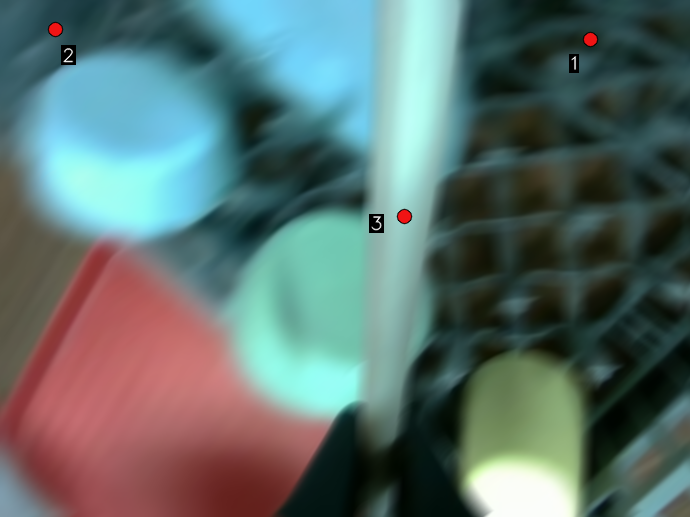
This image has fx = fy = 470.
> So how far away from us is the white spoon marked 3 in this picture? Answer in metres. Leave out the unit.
0.057
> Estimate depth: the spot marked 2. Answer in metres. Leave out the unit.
0.351
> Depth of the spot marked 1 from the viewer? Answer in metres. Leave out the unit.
0.267
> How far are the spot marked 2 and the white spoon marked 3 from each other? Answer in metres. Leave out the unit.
0.399
